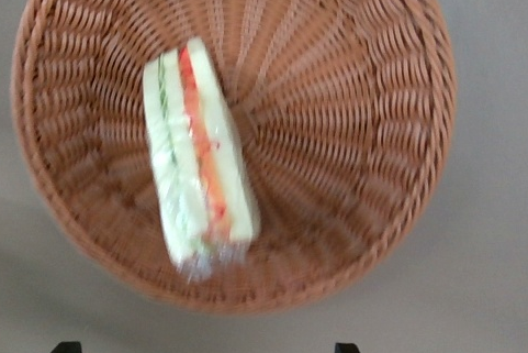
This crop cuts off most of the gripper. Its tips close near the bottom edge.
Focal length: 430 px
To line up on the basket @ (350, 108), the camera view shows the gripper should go up.
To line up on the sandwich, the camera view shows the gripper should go up.
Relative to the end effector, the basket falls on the right.
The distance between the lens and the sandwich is 245 millimeters.
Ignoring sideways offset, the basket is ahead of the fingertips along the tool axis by 169 millimeters.
